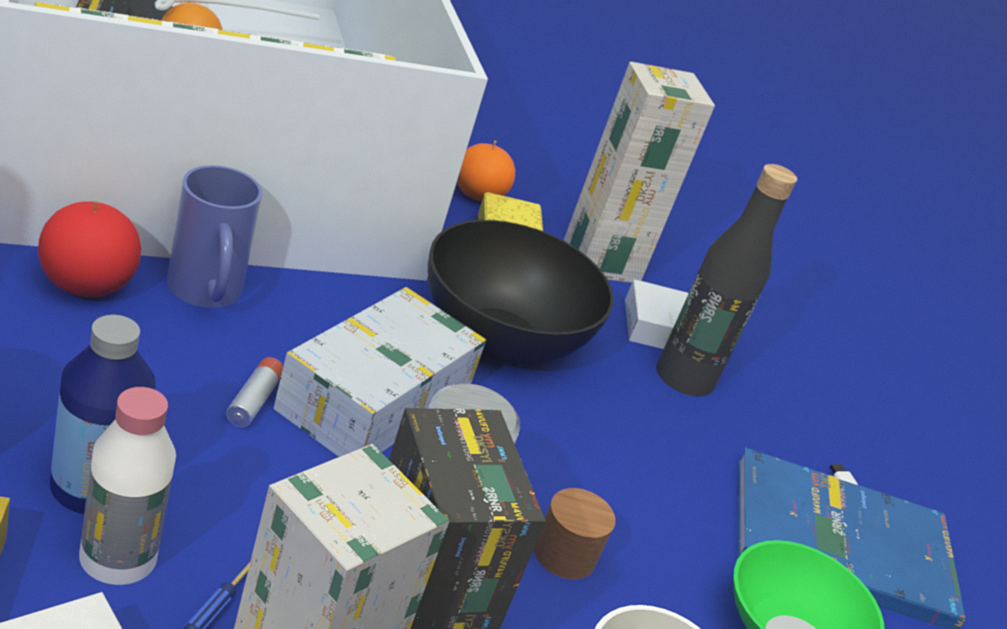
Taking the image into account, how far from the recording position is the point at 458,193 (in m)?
1.388

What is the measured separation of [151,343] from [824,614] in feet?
1.914

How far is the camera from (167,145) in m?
1.078

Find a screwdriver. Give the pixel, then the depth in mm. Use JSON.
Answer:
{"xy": [215, 604], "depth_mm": 840}

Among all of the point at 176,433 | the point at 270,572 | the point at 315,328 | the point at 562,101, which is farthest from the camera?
the point at 562,101

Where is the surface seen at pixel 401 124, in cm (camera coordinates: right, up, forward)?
(-9.0, 16.7, 112.0)

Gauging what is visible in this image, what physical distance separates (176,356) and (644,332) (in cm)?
45.2

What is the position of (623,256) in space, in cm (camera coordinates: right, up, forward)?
(12.4, 6.0, 131.5)

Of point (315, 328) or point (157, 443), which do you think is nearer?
point (157, 443)

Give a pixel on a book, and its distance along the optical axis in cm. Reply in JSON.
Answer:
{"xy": [854, 535], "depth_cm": 108.0}

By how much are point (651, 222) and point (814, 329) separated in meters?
0.227

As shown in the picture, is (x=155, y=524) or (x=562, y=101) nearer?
(x=155, y=524)

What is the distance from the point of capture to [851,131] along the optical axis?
1853 millimetres

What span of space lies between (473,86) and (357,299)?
0.737 feet

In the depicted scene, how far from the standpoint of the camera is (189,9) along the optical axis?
1.389 meters

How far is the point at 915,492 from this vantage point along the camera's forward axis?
1181 millimetres

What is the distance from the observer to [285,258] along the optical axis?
117.9 cm

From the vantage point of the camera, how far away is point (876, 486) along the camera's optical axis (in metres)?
1.172

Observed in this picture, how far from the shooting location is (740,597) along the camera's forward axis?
37.23 inches
